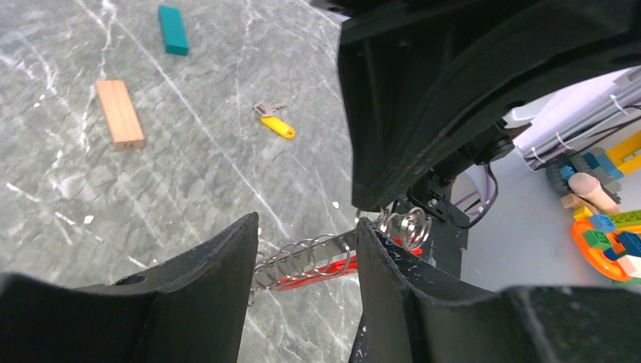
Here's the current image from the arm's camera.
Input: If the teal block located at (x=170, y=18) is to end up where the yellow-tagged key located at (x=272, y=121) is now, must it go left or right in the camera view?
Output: right
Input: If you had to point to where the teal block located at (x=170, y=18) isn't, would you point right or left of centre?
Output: right
